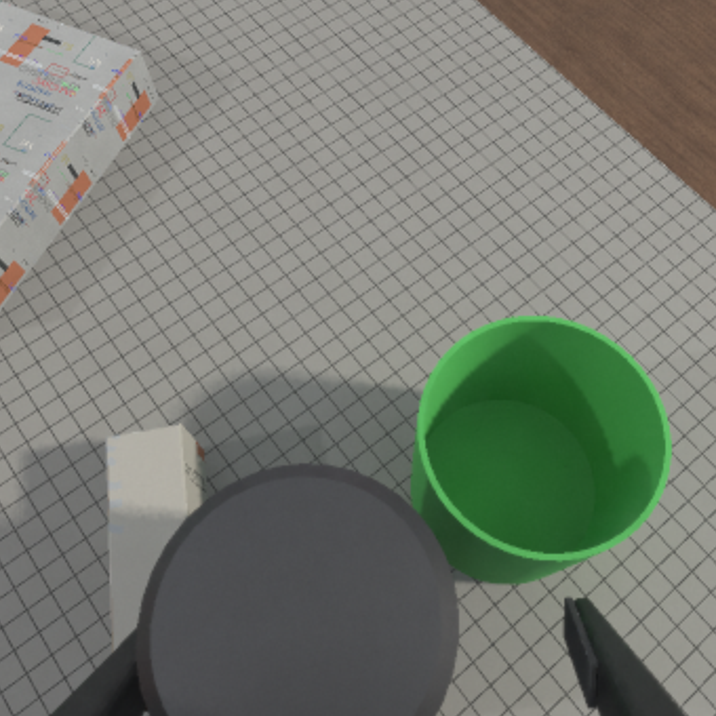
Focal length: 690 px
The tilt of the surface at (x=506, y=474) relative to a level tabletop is 0°.
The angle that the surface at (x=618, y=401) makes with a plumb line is 0°.
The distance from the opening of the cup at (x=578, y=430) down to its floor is 7.1 cm.
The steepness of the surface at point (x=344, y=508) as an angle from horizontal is 0°.
